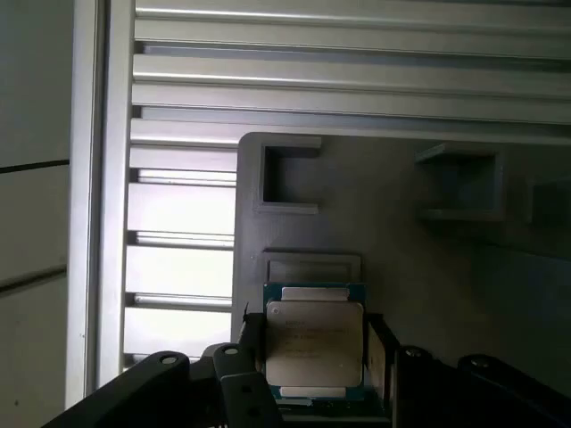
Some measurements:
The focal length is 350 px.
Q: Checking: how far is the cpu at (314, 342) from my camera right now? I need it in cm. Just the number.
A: 15
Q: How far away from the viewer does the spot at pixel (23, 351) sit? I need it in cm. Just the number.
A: 108
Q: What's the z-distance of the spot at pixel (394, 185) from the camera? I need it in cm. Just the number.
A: 21
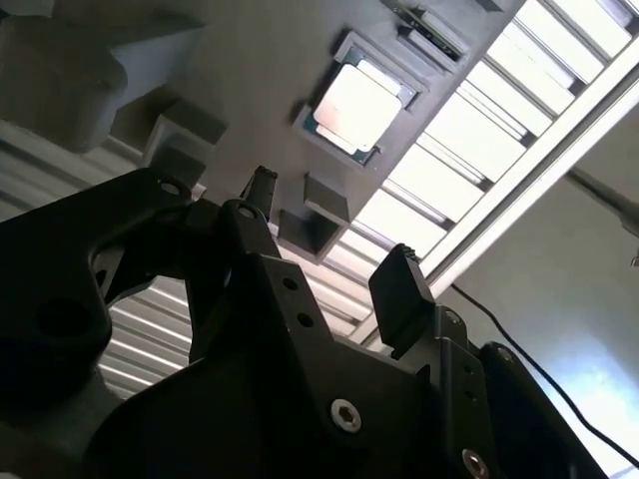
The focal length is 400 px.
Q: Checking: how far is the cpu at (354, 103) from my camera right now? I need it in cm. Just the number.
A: 23
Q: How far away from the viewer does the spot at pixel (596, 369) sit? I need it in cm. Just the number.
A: 148
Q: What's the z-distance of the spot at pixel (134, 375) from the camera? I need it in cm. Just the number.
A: 39
